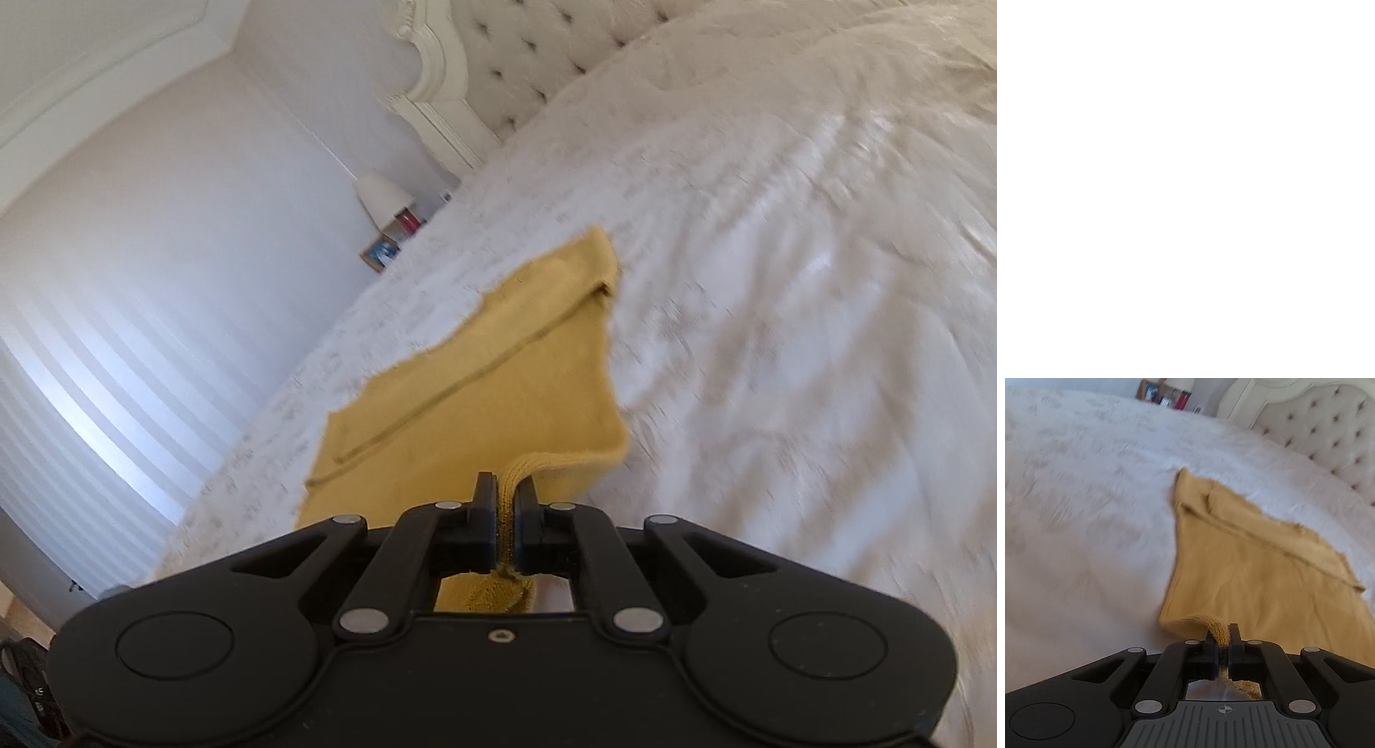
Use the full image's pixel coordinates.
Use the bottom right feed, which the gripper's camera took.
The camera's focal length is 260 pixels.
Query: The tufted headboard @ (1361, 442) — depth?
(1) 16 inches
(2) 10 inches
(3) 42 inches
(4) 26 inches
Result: (3)
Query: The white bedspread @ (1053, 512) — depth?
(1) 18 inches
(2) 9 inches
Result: (2)
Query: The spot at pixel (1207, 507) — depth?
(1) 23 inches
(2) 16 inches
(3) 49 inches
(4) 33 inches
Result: (2)
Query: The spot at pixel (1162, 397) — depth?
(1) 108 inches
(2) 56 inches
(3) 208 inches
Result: (2)
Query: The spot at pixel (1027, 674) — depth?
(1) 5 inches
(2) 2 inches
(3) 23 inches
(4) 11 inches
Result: (1)
